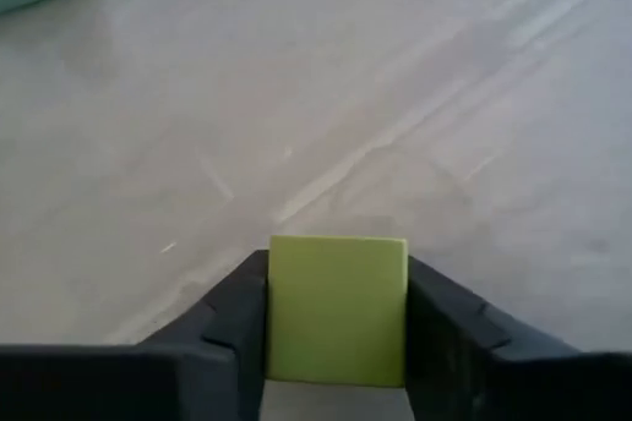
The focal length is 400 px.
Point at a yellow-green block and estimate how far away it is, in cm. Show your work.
Position in the image: (338, 275)
Edge pixels: (335, 384), (339, 238)
Size in pixels = √((339 - 335)² + (384 - 238)²) = 146 px
True size ≈ 3.0 cm
Distance = focal length · true size / size in pixels = 400 · 3.0 / 146 = 8.2 cm
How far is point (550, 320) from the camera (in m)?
0.105
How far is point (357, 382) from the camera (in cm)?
8.2
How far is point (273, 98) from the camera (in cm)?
12.5
